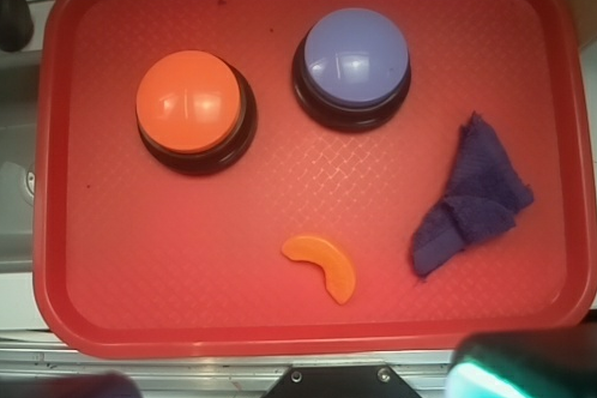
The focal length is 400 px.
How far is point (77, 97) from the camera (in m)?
0.29
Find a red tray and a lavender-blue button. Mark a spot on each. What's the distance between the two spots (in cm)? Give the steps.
Red tray: pixel (95, 288), depth: about 28.3 cm
Lavender-blue button: pixel (353, 64), depth: about 25.8 cm
Offset in the image plane: about 23.8 cm
Depth offset = 28.3 - 25.8 = 2.5 cm
Distance = sqrt(offset in the image plane^2 + depth offset^2) = sqrt(23.8^2 + 2.5^2) = 23.9 cm
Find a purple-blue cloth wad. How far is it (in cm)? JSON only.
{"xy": [469, 200], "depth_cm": 26.9}
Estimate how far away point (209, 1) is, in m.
0.29
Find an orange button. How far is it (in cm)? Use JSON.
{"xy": [193, 107], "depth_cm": 25.3}
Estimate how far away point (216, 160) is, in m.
0.28
